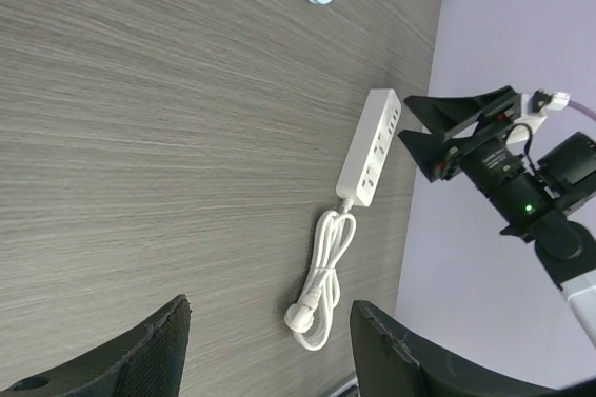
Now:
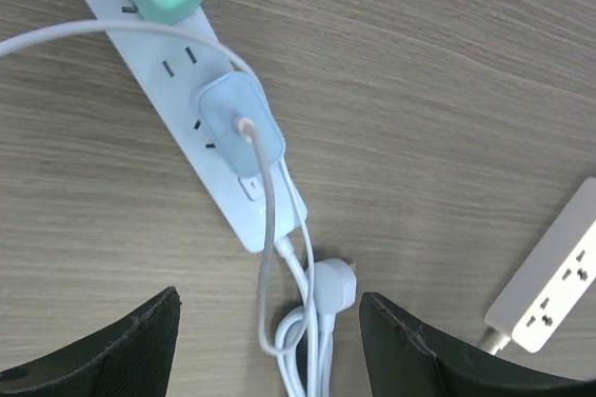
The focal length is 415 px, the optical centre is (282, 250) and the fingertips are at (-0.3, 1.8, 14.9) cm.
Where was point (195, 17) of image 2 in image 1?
out of view
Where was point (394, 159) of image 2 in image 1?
[279, 61]
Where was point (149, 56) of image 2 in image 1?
out of view
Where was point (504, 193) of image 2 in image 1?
[335, 92]
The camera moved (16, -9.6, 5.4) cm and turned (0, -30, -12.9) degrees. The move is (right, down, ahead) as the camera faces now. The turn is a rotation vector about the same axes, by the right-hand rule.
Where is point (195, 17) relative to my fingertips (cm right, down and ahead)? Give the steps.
In image 1: out of view, so can't triangulate
Estimated depth ~ 19.4 cm
Right of the camera = (x - centre x) * depth / focal length = (195 - 282) * 19.4 / 415 = -4.1 cm
Down from the camera = (y - centre y) * depth / focal length = (17 - 250) * 19.4 / 415 = -10.9 cm
Offset = (right, down, depth) - fingertips = (-4.1, -10.9, 19.4) - (-0.3, 1.8, 14.9) = (-3.8, -12.7, 4.5) cm
If I closed now, would that point be between the fingertips? no
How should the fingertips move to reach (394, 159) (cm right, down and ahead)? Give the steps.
In image 1: (279, 61)
Lens distortion: small
With the camera's turn undone = (279, 61) rotated by (0, 30, 12.9) degrees = (570, 59)
Shift in x = 570 - 394 = 176 px
Pixels from centre = 570 - 282 = 288 px
Depth = (focal length * move right - pixels from centre * move ahead) / shift = (415 * 16 - 288 * 5.4) / 176 = (6640 - 1555.2) / 176 = 5084.8 / 176 = 28.9 cm
Right of the camera = (x - centre x) * depth / focal length = (394 - 282) * 28.9 / 415 = 7.8 cm
Down from the camera = (y - centre y) * depth / focal length = (159 - 250) * 28.9 / 415 = -6.3 cm
Offset = (right, down, depth) - fingertips = (7.8, -6.3, 28.9) - (-0.3, 1.8, 14.9) = (8.1, -8.1, 14.0) cm
If I closed now, would that point be between the fingertips? no
